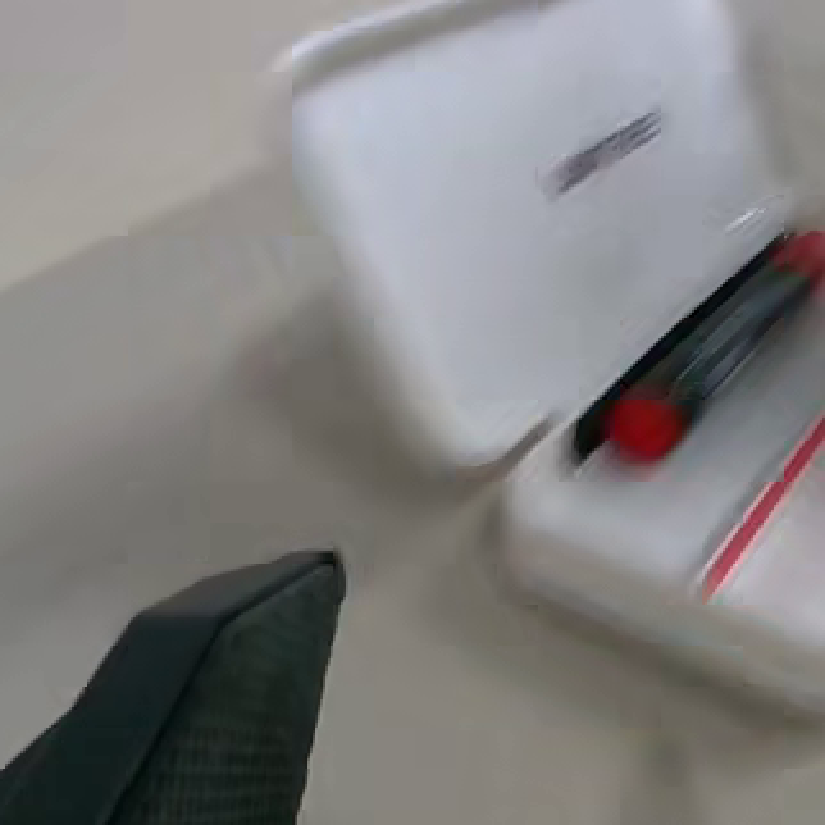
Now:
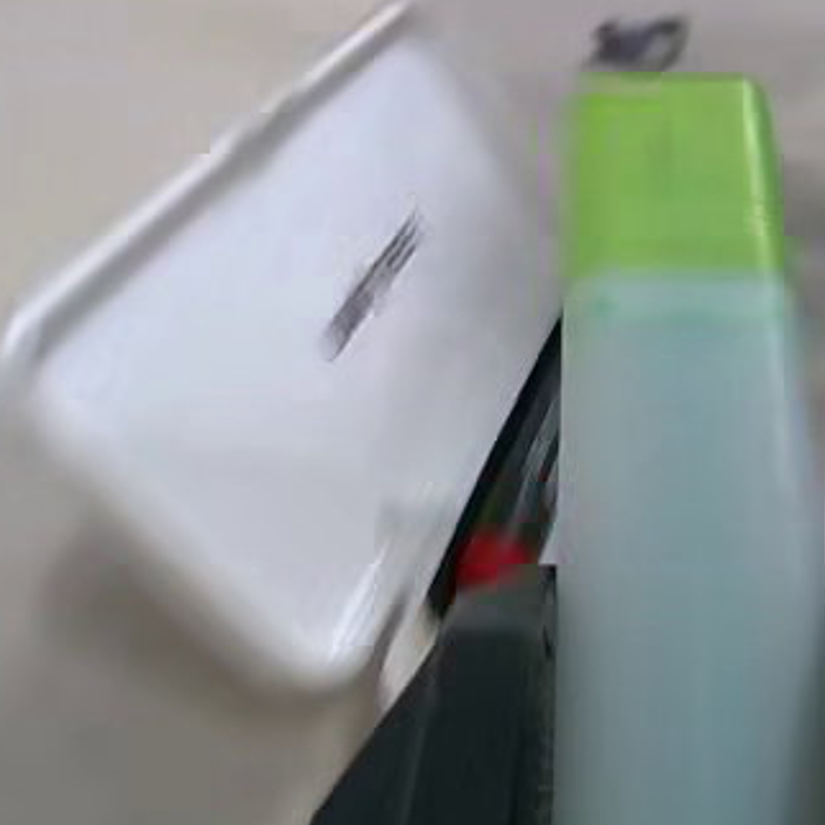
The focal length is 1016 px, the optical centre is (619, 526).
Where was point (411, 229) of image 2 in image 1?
[655, 118]
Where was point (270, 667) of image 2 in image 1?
[419, 428]
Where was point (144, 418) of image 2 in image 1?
[381, 171]
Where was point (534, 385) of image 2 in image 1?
[727, 291]
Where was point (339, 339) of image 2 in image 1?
[563, 183]
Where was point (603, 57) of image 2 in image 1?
out of view
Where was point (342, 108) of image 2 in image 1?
out of view
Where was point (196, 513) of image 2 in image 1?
[398, 268]
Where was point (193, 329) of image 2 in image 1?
[444, 117]
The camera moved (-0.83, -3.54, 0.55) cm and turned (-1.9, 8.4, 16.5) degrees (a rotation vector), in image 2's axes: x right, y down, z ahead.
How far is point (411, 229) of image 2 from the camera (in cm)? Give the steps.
Match in image 1: (655, 118)
Lens distortion: small
With the camera's turn undone = (655, 118) rotated by (1.9, -8.4, -16.5) degrees = (381, 101)
Parallax in y = 101 − 229 = -128 px
Pixels from centre = 101 − 526 = -425 px
Depth = (focal length × move down − pixels from centre × move ahead) / parallax = (1016 × (-3.54) − (-425) × 0.55) / (-128) = (-3596.64 − (-233.75)) / (-128) = -3362.89 / (-128) = 26.3 cm
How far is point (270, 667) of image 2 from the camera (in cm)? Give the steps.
Match in image 1: (419, 428)
Lens distortion: small
With the camera's turn undone = (419, 428) rotated by (1.9, -8.4, -16.5) degrees = (234, 475)
Parallax in y = 475 − 667 = -192 px
Pixels from centre = 475 − 526 = -51 px
Depth = (focal length × move down − pixels from centre × move ahead) / parallax = (1016 × (-3.54) − (-51) × 0.55) / (-192) = (-3596.64 − (-28.05)) / (-192) = -3568.59 / (-192) = 18.6 cm
